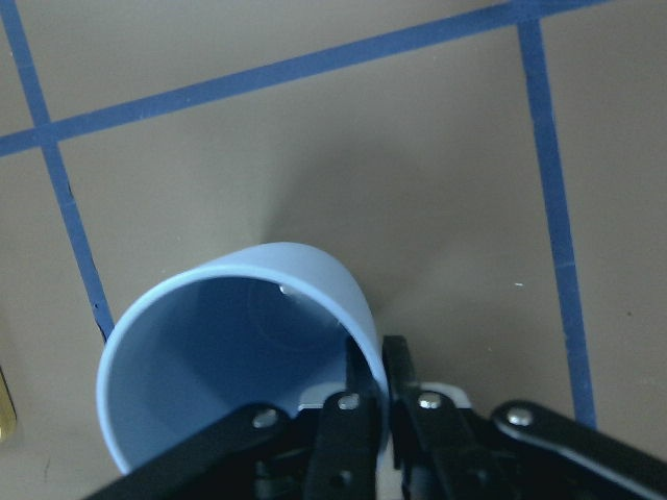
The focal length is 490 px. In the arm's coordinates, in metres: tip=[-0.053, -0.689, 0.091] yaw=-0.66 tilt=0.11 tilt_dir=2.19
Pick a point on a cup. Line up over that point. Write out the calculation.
Cup: at (248, 327)
Spot straight below the gripper: (376, 366)
Error right in the image ≈ -0.066 m
Error up in the image ≈ -0.012 m (as if seen from straight overhead; perspective puts the point's pixel above the landing spot)
Image right, in the arm's axes = (cos(yaw), sin(yaw)) = (cos(-0.66), sin(-0.66)) = (0.790, -0.613)
Image up, in the arm's axes = (-sin(yaw), cos(yaw)) = (0.613, 0.790)
Move = error right × image right + error up × image up = -0.066 × (0.790, -0.613) + (-0.012) × (0.613, 0.790) = (-0.059, 0.031) m
New position = tip + move = (-0.053, -0.689) + (-0.059, 0.031) = (-0.112, -0.658) m
Distance to move = √((-0.059)² + 0.031²) = 0.067 m
Lined up to begin with (within 0.02 m)? 0.067 ≥ 0.02, so no
